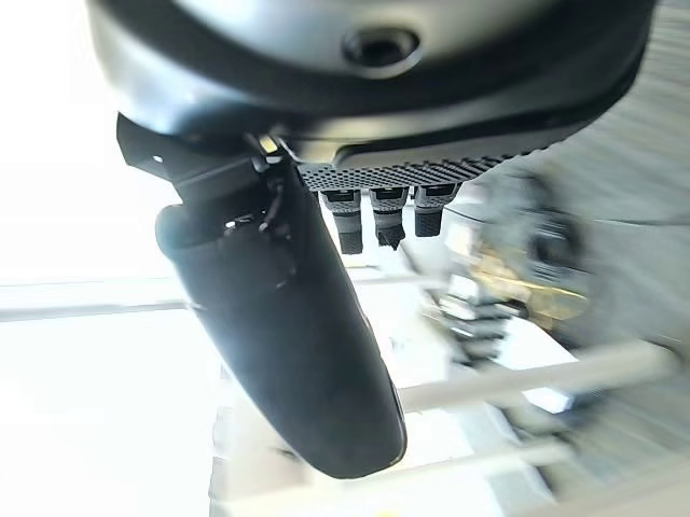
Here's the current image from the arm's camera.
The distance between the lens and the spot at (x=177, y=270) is 6.4 cm.
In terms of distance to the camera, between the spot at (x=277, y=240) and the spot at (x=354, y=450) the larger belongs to the spot at (x=354, y=450).
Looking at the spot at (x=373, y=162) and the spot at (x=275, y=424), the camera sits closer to the spot at (x=373, y=162).
